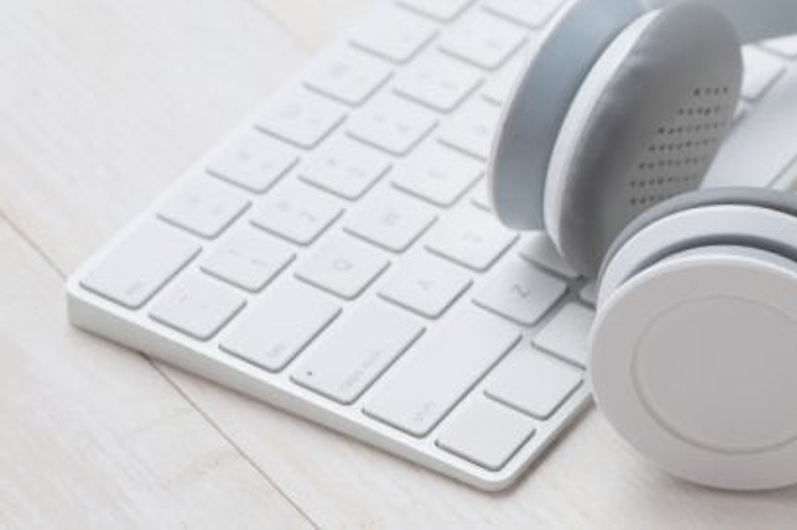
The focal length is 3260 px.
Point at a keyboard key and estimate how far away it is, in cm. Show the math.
Pixel: (441, 369)
Endpoints: (382, 421), (501, 318)
Apparent span = √((501 − 382)² + (421 − 318)²) = 157 px
Real span ≈ 3.8 cm
Depth = focal length × real span ÷ apparent span = 3260 × 3.8 ÷ 157 = 78.9 cm
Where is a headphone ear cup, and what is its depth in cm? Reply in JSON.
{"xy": [774, 238], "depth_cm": 71.7}
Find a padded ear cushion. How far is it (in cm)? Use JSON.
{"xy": [782, 207], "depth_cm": 72.1}
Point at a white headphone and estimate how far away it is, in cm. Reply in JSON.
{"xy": [796, 275], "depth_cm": 71.2}
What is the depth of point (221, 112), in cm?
86.7
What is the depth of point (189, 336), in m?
0.793
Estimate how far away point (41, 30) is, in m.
0.892
